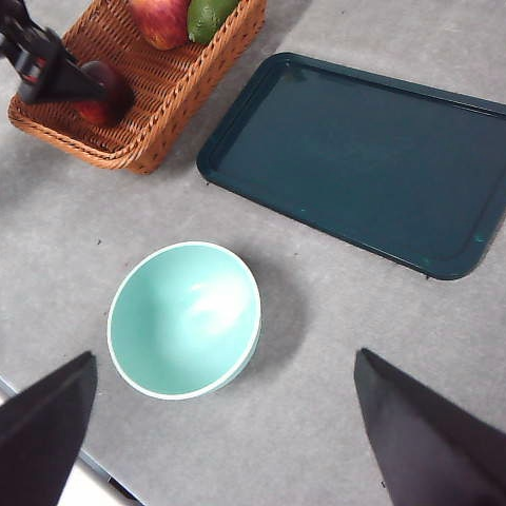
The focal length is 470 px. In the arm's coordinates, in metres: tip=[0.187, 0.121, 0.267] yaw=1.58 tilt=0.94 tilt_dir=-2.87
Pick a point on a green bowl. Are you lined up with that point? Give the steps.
Green bowl: at (183, 319)
Spot straight below the gripper: (344, 467)
Offset right in the image: about -0.118 m
Offset up in the image: about 0.116 m
Image right, in the arm's axes = (cos(yaw), sin(yaw)) = (cos(1.58), sin(1.58)) = (-0.009, 1.000)
Image up, in the arm's axes = (-sin(yaw), cos(yaw)) = (-1.000, -0.009)
Move = offset right * image right + offset up * image up = -0.118 * (-0.009, 1.000) + 0.116 * (-1.000, -0.009) = (-0.115, -0.119) m
New position = tip + move = (0.187, 0.121) + (-0.115, -0.119) = (0.072, 0.002) m
Distance to move = sqrt((-0.115)^2 + (-0.119)^2) = 0.165 m
Lined up (within 0.02 m)? 0.165 >= 0.02, so no
